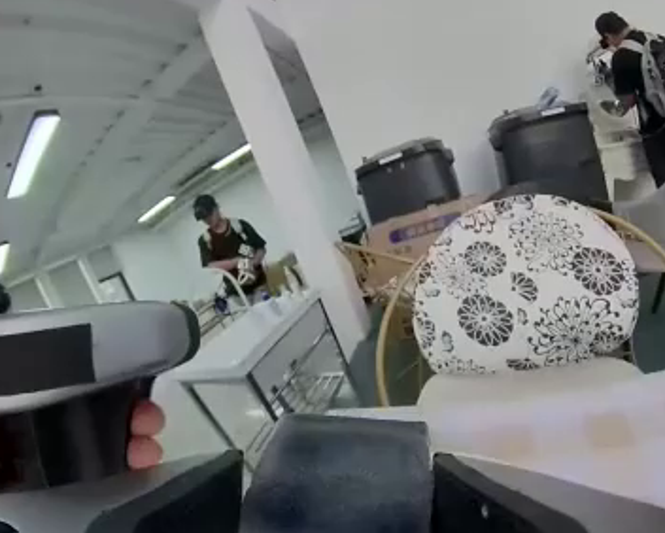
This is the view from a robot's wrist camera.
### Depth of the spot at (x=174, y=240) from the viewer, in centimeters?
Approximately 553.3 cm.

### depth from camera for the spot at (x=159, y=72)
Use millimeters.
Approximately 2067 mm.

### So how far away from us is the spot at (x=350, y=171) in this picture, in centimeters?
Approximately 236.6 cm.

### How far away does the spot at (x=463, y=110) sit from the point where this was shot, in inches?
Approximately 76.5 in.

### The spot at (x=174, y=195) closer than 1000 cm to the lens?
Yes.

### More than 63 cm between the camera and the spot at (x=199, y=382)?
Yes.

